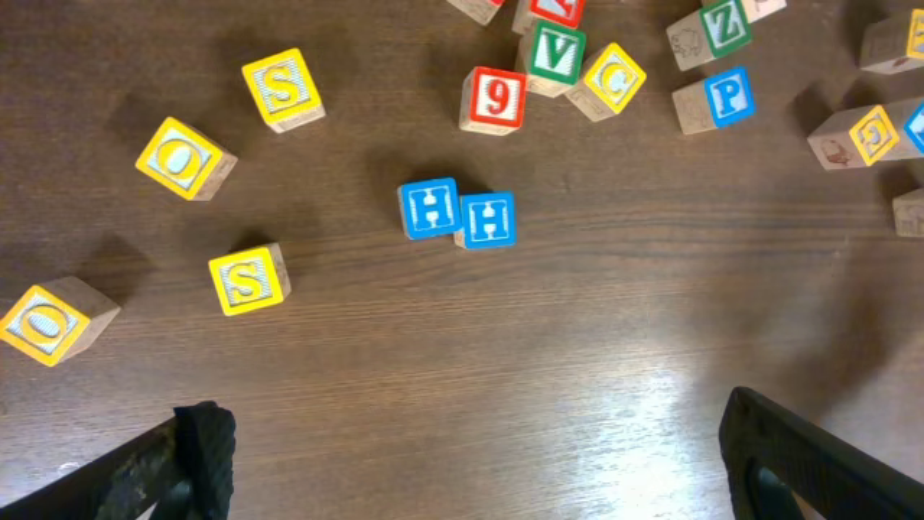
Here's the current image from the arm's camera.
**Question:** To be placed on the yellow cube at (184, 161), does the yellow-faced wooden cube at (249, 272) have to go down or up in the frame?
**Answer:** up

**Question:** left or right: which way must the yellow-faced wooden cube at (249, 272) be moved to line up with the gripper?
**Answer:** right

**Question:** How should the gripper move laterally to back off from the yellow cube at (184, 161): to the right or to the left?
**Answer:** right

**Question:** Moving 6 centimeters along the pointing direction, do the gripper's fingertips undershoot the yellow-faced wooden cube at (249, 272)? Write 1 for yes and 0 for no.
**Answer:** 1

